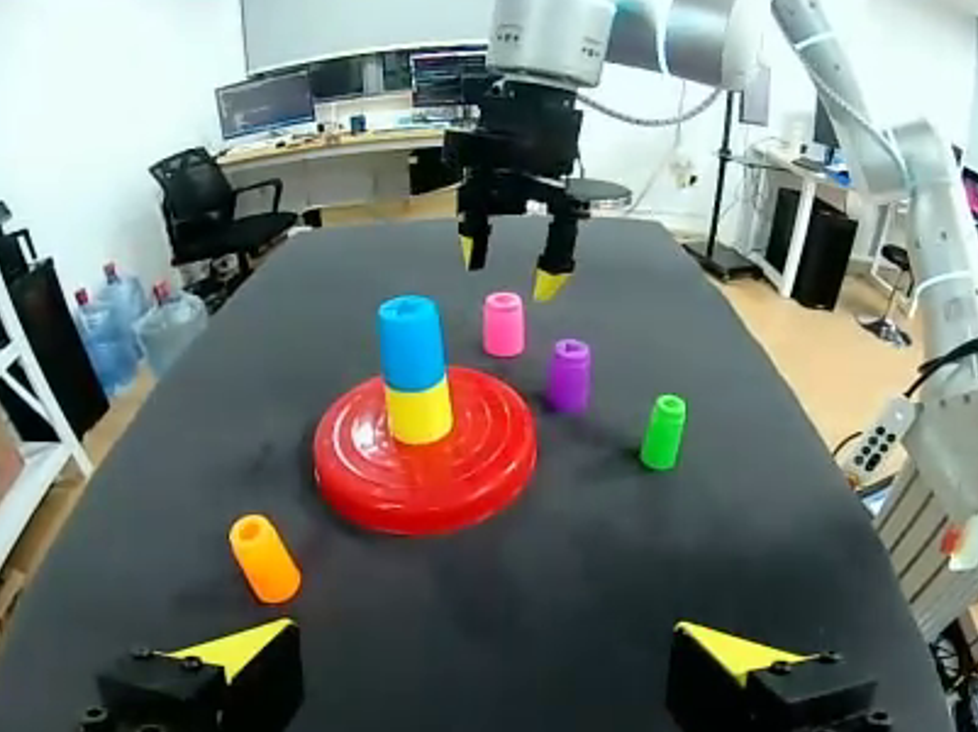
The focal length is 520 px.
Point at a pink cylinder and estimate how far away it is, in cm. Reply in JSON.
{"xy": [503, 308], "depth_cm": 47.9}
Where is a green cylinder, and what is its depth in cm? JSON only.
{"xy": [667, 420], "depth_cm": 35.0}
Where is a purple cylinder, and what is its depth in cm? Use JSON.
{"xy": [569, 359], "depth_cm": 40.7}
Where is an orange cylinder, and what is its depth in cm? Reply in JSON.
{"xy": [267, 564], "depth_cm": 27.9}
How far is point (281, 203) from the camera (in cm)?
304.5
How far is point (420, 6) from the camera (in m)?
2.37
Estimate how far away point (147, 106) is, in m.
1.87
